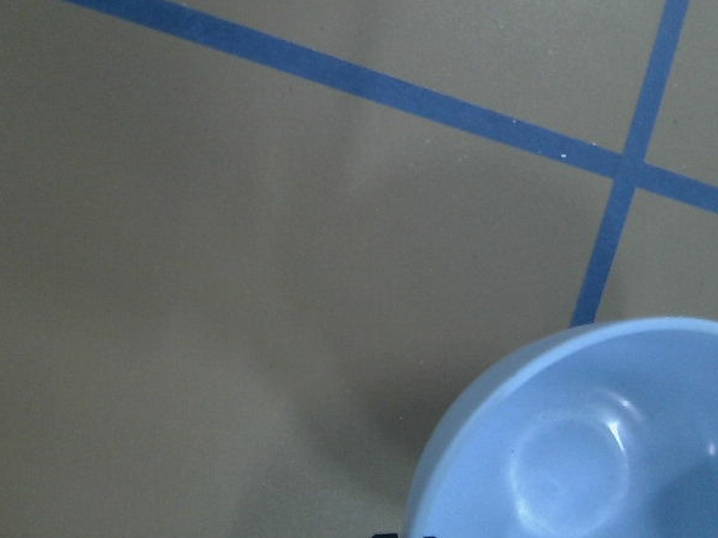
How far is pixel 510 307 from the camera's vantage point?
0.686 ft

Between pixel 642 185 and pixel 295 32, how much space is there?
138 millimetres

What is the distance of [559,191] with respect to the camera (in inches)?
8.11

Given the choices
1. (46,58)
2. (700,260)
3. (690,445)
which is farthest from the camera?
(700,260)

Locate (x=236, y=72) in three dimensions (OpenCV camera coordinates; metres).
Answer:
(-0.039, -0.062, 0.179)

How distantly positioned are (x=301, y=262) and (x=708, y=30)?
0.174m

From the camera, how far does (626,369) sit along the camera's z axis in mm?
189

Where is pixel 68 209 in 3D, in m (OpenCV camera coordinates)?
(-0.090, -0.018, 0.175)

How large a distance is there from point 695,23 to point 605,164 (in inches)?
2.45

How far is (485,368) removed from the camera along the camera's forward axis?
8.27 inches

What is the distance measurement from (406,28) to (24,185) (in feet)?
0.427

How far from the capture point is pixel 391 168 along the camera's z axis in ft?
0.632

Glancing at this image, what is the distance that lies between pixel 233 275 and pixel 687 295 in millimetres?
176

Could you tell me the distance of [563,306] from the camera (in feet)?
0.699

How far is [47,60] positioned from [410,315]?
14.0cm

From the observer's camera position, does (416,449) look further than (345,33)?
Yes

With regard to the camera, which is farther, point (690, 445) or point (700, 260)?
point (700, 260)

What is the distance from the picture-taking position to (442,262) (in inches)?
7.92

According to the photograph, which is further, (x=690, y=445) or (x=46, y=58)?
(x=690, y=445)

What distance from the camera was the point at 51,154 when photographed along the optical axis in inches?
6.78

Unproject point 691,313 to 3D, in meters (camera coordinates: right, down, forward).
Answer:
(0.134, 0.018, 0.225)

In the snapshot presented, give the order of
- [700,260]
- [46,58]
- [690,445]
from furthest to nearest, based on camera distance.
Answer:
1. [700,260]
2. [690,445]
3. [46,58]

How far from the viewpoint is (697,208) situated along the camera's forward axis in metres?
0.218
